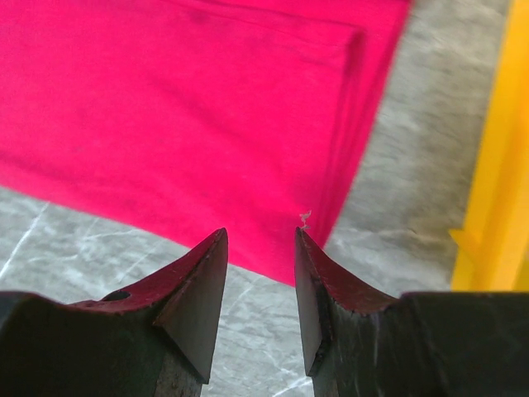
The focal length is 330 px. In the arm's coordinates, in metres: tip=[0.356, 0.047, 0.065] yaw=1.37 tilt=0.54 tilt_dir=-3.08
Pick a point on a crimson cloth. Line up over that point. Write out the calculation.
Crimson cloth: at (177, 119)
Where the gripper would land: (275, 198)
Error right in the picture ≈ -0.057 m
Error up in the picture ≈ 0.046 m
Picture right, in the arm's axes = (cos(yaw), sin(yaw)) = (cos(1.37), sin(1.37)) = (0.199, 0.980)
Picture up, in the arm's axes = (-sin(yaw), cos(yaw)) = (-0.980, 0.199)
Move = error right · picture right + error up · picture up = -0.057 · (0.199, 0.980) + 0.046 · (-0.980, 0.199) = (-0.056, -0.047) m
Target = tip + move = (0.356, 0.047) + (-0.056, -0.047) = (0.300, 0.000) m
Distance to move = √((-0.056)² + (-0.047)²) = 0.073 m
Already lined up (within 0.02 m)? 0.073 ≥ 0.02, so no
